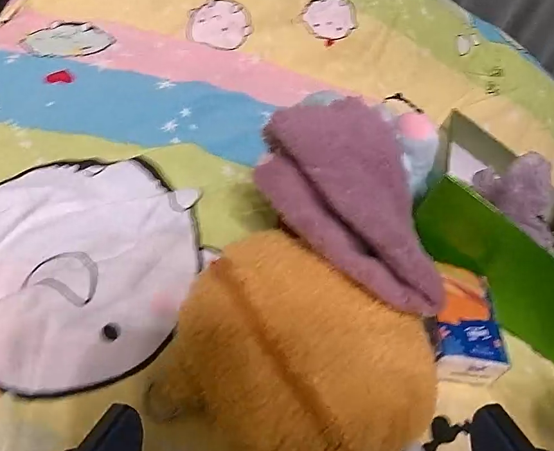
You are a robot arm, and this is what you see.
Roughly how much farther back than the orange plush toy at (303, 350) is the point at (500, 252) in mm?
About 81 mm.

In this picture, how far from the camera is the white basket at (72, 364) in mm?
No white basket visible.

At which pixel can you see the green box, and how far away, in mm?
(534, 274), 219 mm

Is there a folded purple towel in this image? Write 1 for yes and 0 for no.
1

